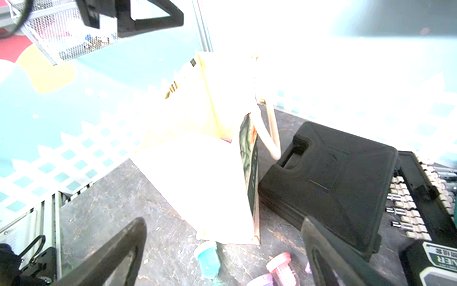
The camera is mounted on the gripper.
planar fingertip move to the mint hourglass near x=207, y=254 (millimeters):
32 left / 219 down
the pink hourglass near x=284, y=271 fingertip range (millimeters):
231
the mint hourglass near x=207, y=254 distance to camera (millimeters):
291
